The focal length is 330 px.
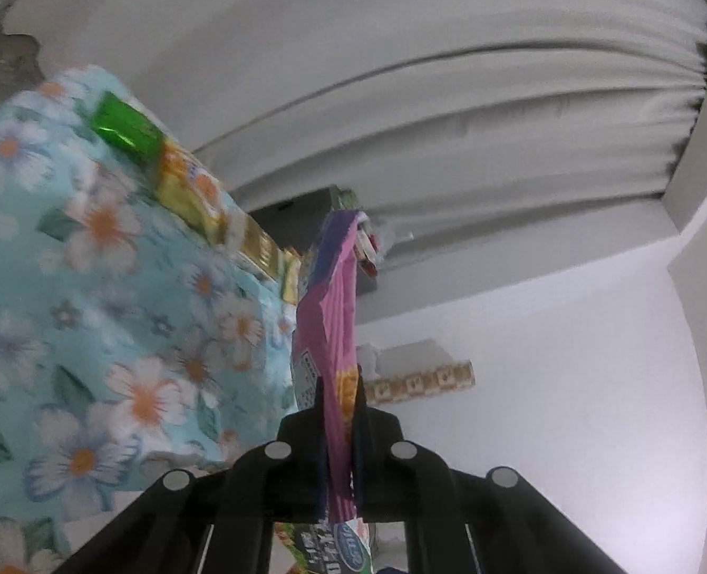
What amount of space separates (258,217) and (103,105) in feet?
3.845

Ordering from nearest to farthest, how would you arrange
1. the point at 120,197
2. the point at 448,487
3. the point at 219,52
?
the point at 448,487, the point at 120,197, the point at 219,52

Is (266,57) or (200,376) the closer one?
(200,376)

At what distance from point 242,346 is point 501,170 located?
146.1 centimetres

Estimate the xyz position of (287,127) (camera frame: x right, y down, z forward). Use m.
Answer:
(-0.207, -0.525, 0.960)

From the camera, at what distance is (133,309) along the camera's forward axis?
0.591 ft

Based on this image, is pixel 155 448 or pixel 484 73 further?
pixel 484 73

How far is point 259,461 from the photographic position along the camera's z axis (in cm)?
7.2

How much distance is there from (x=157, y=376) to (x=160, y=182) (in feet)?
0.527

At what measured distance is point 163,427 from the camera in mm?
172

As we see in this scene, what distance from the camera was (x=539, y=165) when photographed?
1310 millimetres

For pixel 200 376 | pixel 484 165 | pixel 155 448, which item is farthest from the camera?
pixel 484 165

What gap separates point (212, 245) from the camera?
286 mm

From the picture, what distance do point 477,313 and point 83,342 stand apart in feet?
6.412

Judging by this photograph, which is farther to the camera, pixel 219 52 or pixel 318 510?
pixel 219 52

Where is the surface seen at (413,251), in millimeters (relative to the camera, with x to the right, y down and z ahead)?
(339, -202, 1827)

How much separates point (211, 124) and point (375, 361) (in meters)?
1.624

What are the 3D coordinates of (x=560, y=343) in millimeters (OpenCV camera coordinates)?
(1415, 358, 1869)

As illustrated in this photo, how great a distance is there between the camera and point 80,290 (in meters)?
0.142

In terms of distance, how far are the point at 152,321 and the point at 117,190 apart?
0.336ft

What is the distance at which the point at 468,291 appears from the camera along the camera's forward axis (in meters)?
1.639

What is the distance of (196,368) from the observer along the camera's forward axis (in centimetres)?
22.3

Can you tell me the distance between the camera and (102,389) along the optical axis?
138mm
